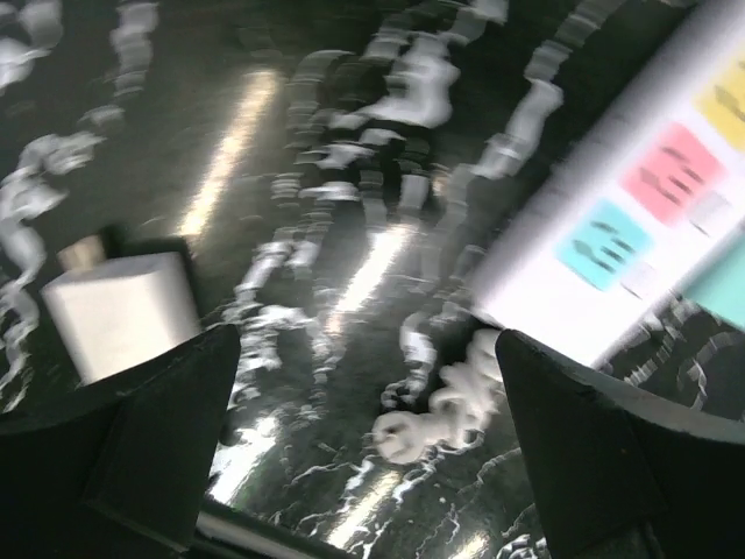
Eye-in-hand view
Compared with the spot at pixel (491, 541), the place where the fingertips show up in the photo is higher.
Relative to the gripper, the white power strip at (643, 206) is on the right.
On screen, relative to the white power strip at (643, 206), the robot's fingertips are lower.
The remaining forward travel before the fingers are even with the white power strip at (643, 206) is 82 mm.
